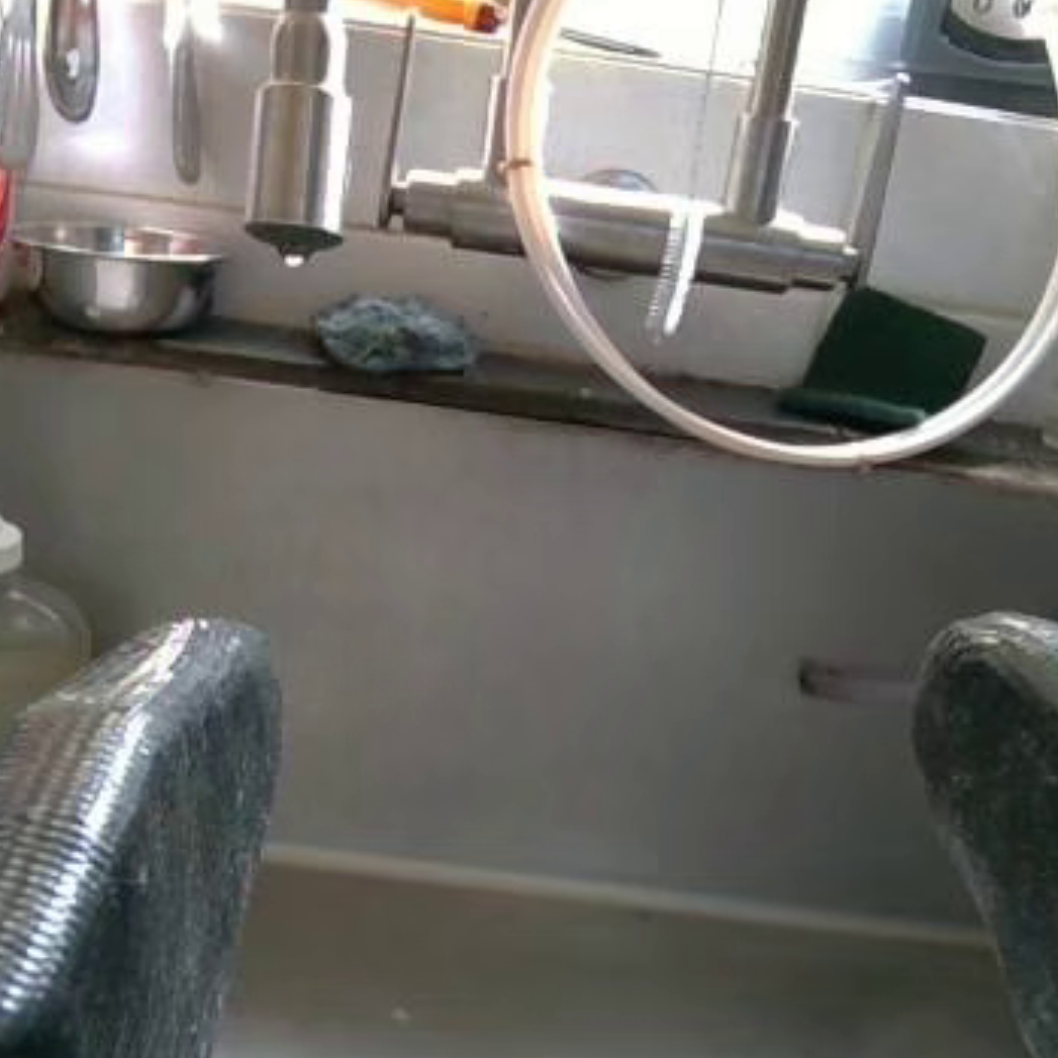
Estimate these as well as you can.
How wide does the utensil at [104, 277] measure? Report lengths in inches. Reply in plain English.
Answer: Best guess: 2.8 inches.
